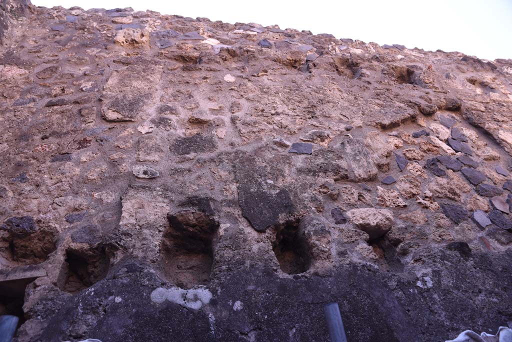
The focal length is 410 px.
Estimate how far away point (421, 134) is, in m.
2.645
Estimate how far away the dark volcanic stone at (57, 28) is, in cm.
320.1
